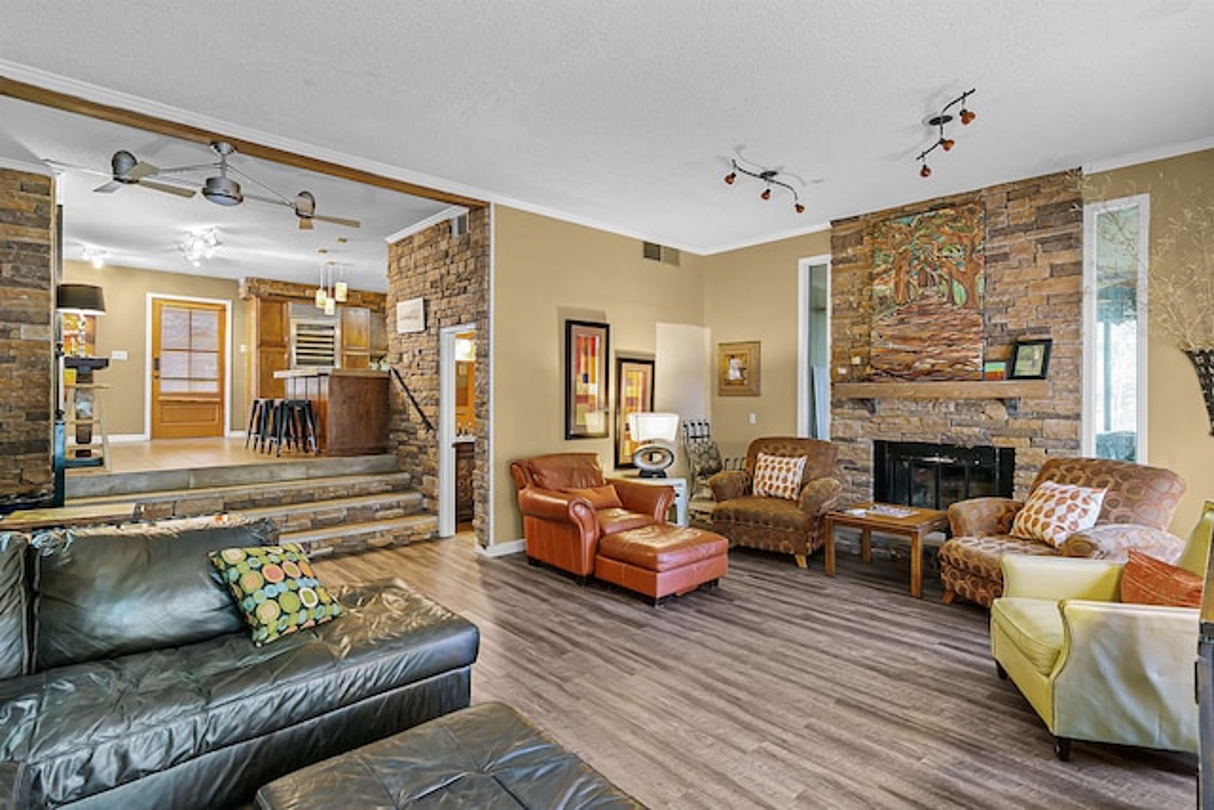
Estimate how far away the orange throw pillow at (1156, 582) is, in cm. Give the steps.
Edges: (1120, 577), (1203, 583)
Real span ≈ 34.1 cm
Apparent span = √((1203 - 1120)² + (583 - 577)²) = 83 px
Focal length ≈ 620 px
Distance from the camera = focal length · real span / apparent span = 620 · 34.1 / 83 = 254.7 cm
